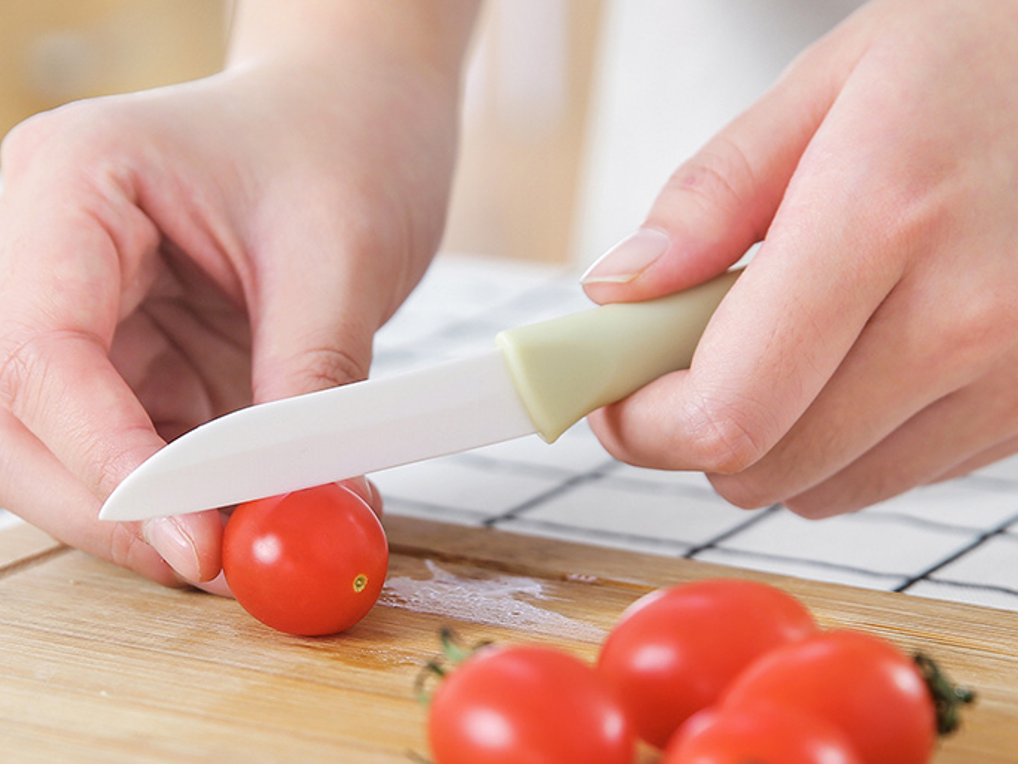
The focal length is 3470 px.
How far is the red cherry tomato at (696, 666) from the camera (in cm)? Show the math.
Opposite edges: (636, 731), (802, 605)
Actual size ~ 3.3 cm
Size in pixels = sqrt((802 - 636)**2 + (731 - 605)**2) = 208 px
Depth = focal length * actual size / size in pixels = 3470 * 3.3 / 208 = 55.1 cm
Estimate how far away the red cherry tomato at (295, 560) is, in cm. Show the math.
Opposite edges: (222, 559), (388, 559)
Actual size ~ 2.9 cm
Size in pixels = 388 - 222 = 166 px
Depth = focal length * actual size / size in pixels = 3470 * 2.9 / 166 = 60.6 cm
